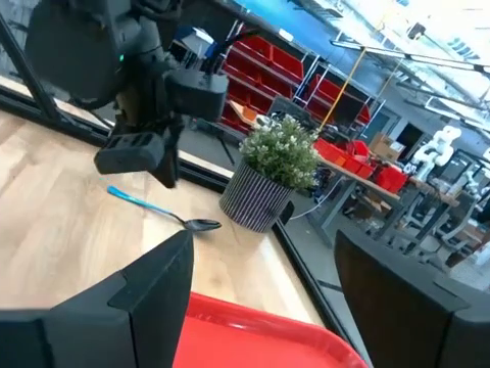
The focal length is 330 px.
Measured left/right from the fingertips, the tray seen at x=235, y=336 sits 5mm left.
Along the gripper's pointing direction, the spoon seen at x=199, y=223 lies ahead of the fingertips by 393mm.
To line the gripper up with the spoon seen at x=199, y=223, it needs to move 62mm left.
